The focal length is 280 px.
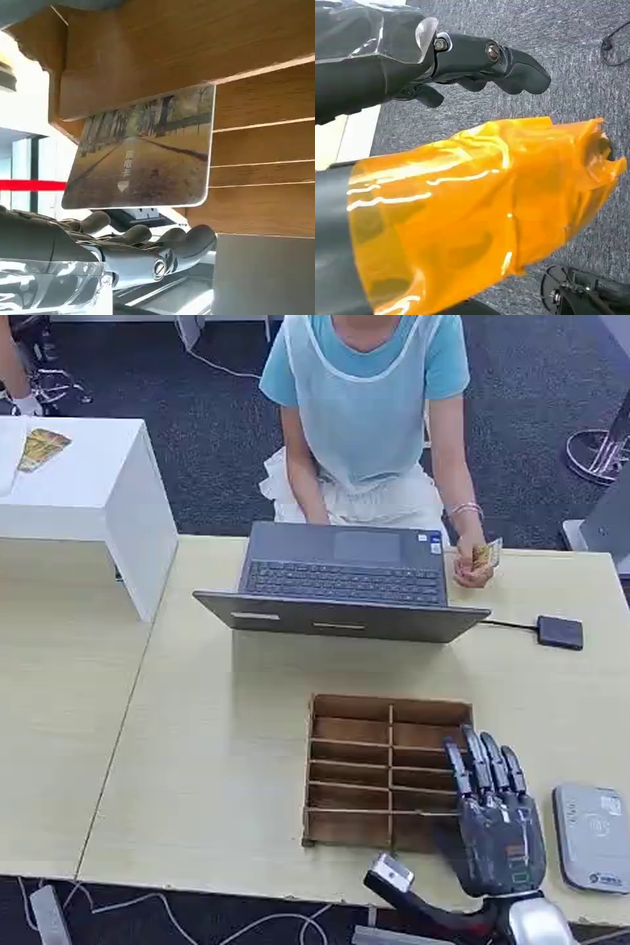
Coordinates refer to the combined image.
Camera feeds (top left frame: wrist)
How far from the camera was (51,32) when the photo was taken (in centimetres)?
12.8

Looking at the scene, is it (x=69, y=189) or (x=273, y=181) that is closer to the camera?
(x=69, y=189)

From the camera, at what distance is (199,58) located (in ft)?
0.304

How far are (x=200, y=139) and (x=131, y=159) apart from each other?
0.024 metres

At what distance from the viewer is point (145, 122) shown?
0.099 metres

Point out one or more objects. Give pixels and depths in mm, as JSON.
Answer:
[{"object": "tree-lined path", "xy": [144, 148], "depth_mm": 93}]

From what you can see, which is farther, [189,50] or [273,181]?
[273,181]

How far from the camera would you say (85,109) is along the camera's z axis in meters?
0.118

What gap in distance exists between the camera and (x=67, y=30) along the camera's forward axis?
135 millimetres

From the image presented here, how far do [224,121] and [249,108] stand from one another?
1.1 centimetres

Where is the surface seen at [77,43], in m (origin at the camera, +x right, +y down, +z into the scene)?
(-0.036, -0.052, 0.127)

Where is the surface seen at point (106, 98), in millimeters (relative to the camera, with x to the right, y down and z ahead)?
(-20, -24, 112)

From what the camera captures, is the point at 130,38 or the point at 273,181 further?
the point at 273,181

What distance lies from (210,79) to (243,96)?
0.094 ft

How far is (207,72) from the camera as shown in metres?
0.090

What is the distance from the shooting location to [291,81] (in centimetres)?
10.5

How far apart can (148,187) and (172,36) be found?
0.177 ft

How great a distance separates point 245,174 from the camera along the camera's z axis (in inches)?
6.37
